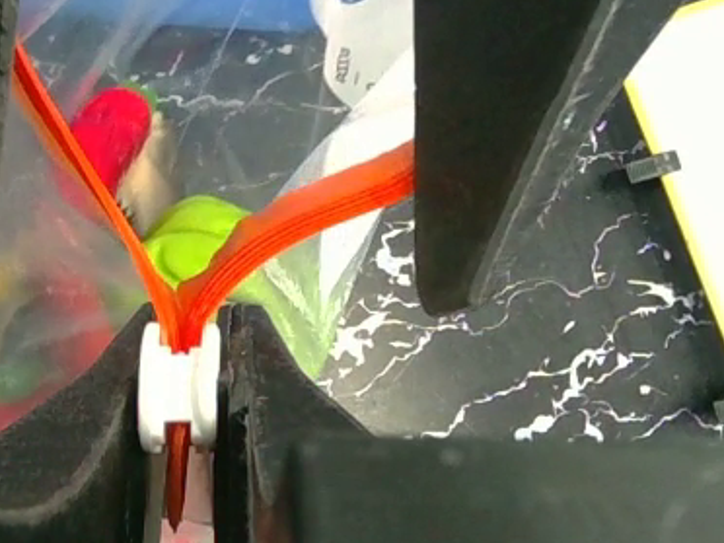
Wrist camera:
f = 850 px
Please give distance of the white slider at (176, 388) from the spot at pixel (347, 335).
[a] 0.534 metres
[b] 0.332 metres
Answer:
b
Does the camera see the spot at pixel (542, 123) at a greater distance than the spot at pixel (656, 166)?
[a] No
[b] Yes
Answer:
a
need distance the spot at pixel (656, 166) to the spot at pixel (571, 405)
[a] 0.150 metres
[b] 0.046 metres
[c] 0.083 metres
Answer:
a
